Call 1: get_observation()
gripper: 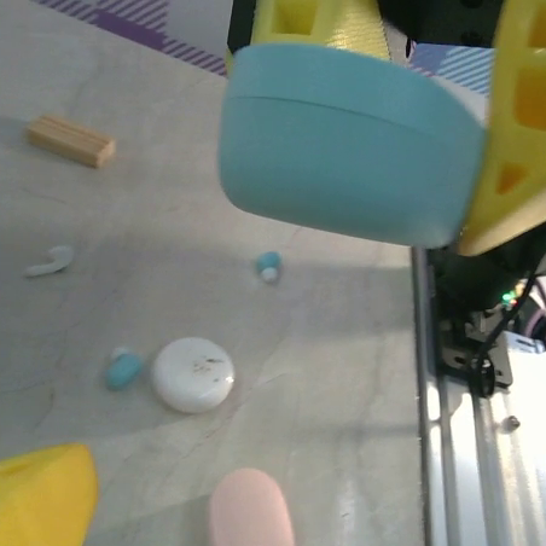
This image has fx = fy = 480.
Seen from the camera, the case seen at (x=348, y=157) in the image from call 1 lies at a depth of 7 cm.
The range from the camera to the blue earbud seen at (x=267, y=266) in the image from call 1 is 39 cm.
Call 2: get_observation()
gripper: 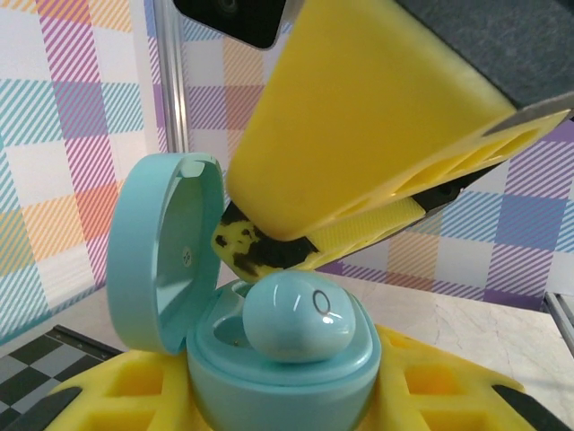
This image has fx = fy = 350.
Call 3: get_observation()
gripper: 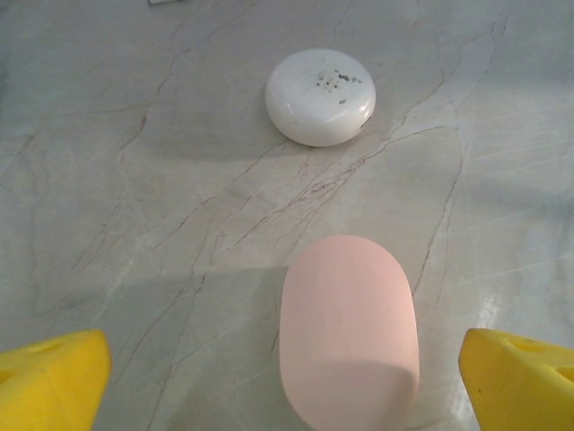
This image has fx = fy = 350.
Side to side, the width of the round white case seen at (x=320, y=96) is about 5 cm.
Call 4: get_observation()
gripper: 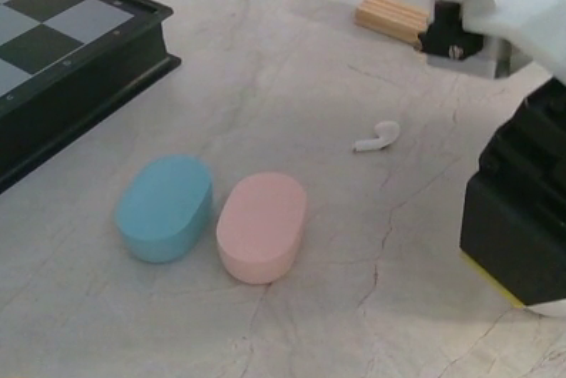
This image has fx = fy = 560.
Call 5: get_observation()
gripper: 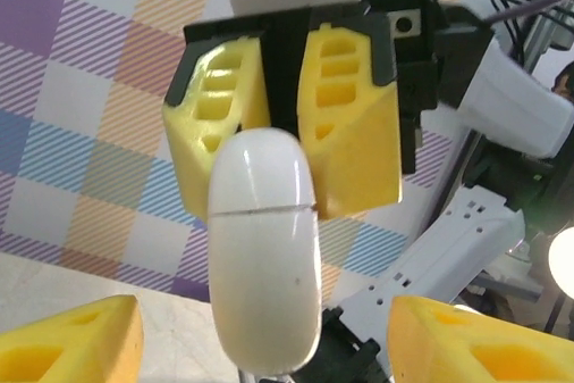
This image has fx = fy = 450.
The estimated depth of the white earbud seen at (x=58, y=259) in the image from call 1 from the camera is 32 cm.
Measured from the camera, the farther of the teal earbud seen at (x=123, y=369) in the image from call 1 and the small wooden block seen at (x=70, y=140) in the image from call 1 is the small wooden block.
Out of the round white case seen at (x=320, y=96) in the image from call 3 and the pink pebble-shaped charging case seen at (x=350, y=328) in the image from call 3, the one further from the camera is the round white case.
